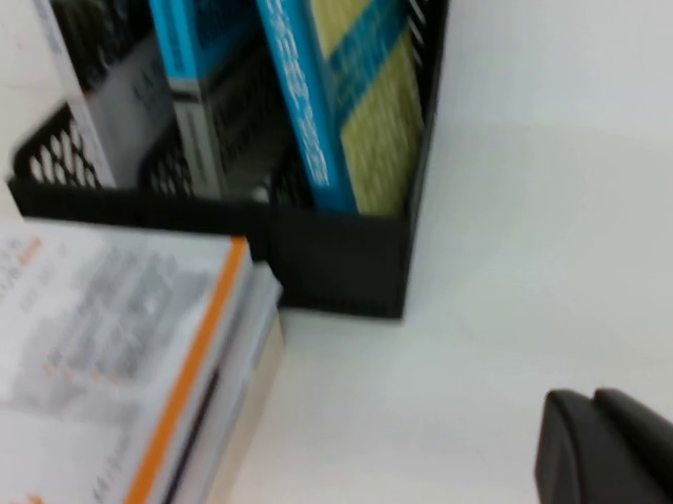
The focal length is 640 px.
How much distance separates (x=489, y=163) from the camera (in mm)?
534

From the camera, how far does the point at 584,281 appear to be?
434mm

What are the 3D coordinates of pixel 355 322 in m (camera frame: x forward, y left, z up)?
(0.414, -0.014, -0.037)

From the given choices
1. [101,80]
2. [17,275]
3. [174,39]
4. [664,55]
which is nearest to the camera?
[17,275]

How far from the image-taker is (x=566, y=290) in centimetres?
42.9

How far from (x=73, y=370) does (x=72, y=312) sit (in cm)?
3.5

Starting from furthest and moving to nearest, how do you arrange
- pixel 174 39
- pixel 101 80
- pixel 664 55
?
pixel 664 55 > pixel 101 80 > pixel 174 39

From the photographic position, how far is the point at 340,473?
34.0cm

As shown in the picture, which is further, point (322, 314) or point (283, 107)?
point (283, 107)

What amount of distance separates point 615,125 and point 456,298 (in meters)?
0.254

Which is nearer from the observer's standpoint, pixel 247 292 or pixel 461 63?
pixel 247 292

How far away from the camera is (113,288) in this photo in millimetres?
317

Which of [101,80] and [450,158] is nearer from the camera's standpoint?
[101,80]

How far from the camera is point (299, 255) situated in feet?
1.256

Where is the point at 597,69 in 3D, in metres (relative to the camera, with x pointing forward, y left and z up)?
(0.530, -0.217, 0.162)

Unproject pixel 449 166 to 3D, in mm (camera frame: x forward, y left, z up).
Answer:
(534, -96, 83)

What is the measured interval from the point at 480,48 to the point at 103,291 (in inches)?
14.89

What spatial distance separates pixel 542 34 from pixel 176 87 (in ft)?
0.994

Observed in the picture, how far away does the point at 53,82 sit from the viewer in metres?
0.604

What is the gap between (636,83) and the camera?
1.743 ft

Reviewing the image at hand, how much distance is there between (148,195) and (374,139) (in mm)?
149

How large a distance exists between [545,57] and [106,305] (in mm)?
409

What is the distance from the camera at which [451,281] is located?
43.8cm
